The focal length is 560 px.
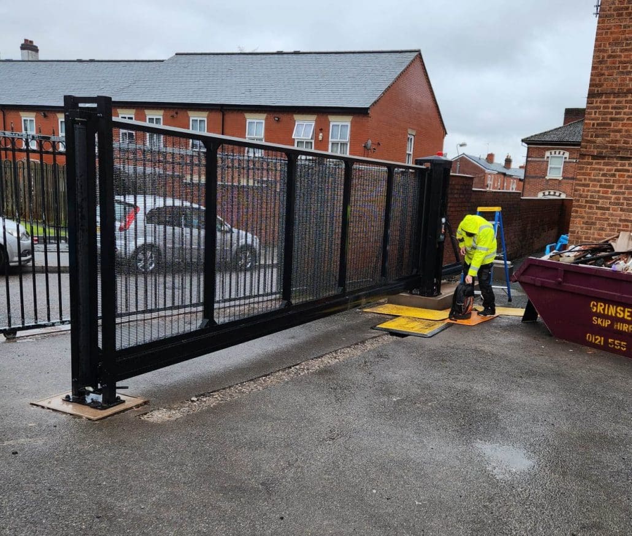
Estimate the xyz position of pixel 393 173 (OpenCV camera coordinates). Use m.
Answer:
(1.11, -1.36, 8.00)

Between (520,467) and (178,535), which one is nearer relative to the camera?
(178,535)

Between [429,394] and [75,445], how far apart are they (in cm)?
298

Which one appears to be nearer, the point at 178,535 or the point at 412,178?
the point at 178,535

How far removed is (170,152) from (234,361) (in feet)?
7.78

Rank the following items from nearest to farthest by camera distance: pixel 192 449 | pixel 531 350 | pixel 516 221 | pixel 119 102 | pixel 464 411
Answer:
pixel 192 449, pixel 464 411, pixel 531 350, pixel 516 221, pixel 119 102

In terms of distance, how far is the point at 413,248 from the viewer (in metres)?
8.89

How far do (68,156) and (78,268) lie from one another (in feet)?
2.65

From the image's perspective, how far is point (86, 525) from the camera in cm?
286

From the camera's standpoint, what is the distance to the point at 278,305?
20.0 ft

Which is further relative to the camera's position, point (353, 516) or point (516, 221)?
point (516, 221)

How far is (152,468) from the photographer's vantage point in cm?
347

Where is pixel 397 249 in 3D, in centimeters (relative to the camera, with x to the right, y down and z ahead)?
(124, -28, 849)

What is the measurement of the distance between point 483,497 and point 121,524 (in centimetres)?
208

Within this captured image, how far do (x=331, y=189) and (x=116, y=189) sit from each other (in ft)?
10.4

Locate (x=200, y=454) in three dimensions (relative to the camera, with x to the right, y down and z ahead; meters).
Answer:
(-0.77, 1.24, 3.70)

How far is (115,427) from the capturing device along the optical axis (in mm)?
4016

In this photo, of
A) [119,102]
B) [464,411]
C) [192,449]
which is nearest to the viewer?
[192,449]

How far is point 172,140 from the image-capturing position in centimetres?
448

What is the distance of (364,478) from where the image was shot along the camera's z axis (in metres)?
3.51

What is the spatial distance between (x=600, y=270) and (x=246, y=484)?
5.16m

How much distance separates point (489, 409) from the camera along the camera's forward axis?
4777 mm

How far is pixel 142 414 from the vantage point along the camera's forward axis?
4273mm
